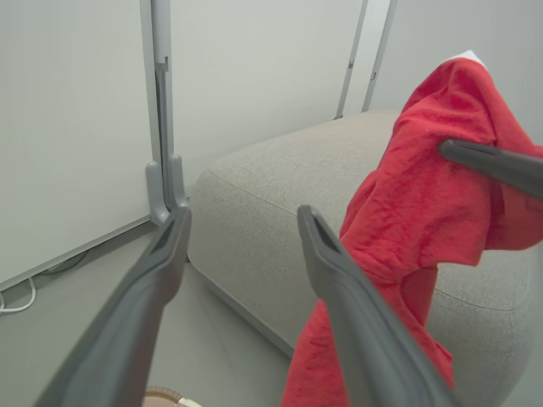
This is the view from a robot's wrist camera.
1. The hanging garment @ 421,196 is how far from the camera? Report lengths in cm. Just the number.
17.8
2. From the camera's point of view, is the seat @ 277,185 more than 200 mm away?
Yep
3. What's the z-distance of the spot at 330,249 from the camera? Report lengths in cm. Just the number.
8.3
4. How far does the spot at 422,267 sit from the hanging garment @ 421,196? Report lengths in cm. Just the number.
4.4
